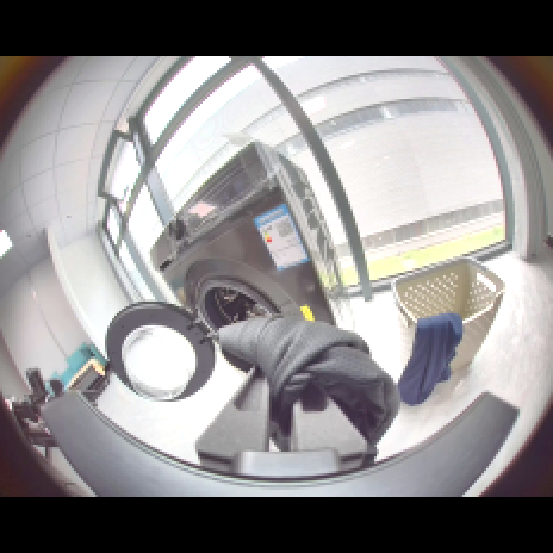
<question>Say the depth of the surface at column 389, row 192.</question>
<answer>69.0 cm</answer>
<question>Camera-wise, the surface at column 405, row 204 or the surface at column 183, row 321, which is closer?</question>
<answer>the surface at column 183, row 321</answer>
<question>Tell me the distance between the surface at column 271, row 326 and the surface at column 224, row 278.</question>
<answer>33.1 cm</answer>
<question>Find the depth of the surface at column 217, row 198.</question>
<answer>25.8 cm</answer>
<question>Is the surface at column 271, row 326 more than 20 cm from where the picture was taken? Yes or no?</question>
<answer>no</answer>
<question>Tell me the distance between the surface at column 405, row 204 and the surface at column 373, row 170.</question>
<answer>28.4 cm</answer>
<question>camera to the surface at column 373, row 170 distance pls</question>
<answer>66.4 cm</answer>
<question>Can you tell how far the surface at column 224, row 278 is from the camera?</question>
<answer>38.2 cm</answer>
